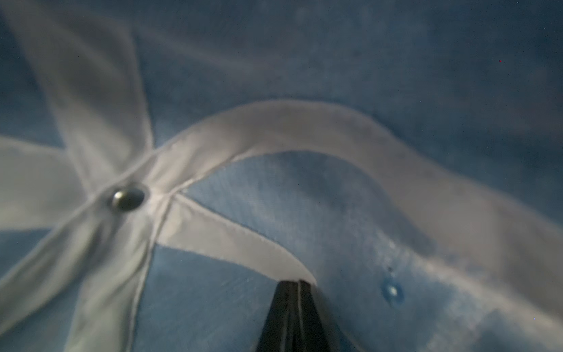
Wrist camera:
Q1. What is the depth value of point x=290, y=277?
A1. 13.5cm

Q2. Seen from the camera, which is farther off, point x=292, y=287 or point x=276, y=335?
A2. point x=292, y=287

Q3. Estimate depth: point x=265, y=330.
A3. 7.3cm

